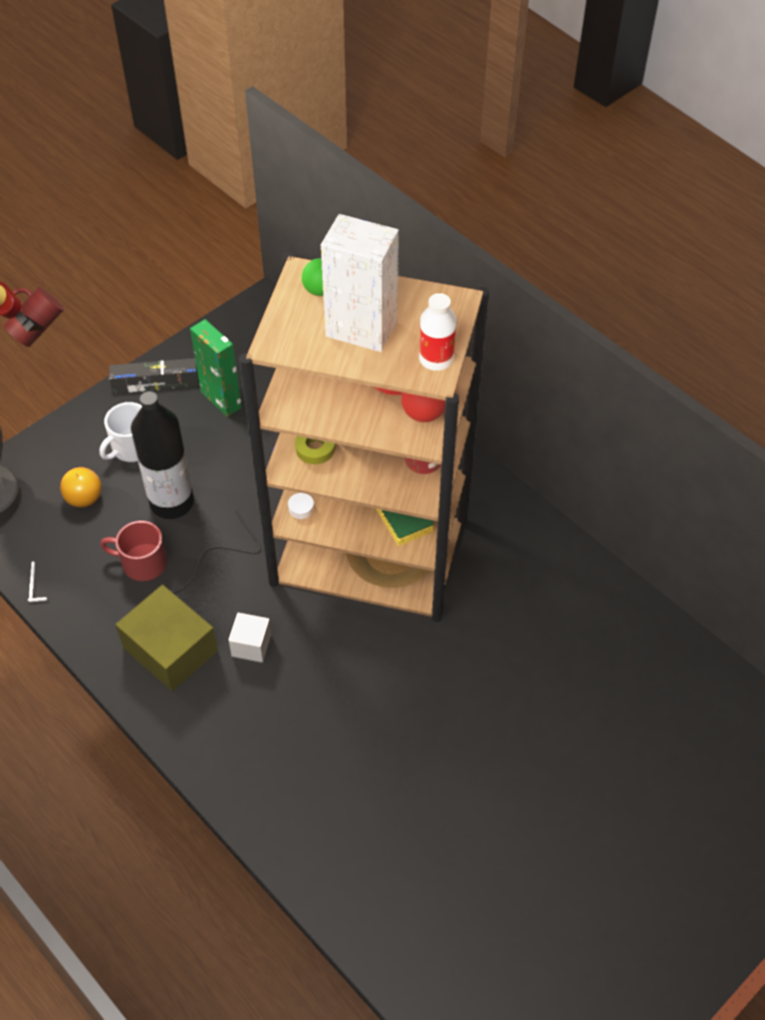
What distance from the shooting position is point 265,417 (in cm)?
203.6

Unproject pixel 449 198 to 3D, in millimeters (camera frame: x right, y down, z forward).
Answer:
(214, -990, 4074)

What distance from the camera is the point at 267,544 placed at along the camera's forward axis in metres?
2.29

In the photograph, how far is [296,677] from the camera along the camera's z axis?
2.29m

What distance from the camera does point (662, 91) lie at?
4353mm

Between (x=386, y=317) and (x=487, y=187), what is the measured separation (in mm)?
2371

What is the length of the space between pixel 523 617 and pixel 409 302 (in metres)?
0.69

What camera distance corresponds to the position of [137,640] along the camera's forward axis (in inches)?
88.20

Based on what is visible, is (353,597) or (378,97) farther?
(378,97)

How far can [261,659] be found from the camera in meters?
2.31

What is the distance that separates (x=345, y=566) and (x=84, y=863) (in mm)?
973

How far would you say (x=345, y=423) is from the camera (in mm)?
2029

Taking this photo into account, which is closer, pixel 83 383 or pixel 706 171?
pixel 83 383

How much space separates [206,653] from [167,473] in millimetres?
347

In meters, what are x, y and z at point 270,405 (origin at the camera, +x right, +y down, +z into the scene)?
(-0.179, -0.167, 2.050)

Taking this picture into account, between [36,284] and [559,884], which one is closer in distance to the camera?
[559,884]

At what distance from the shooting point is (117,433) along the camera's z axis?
2.61 meters
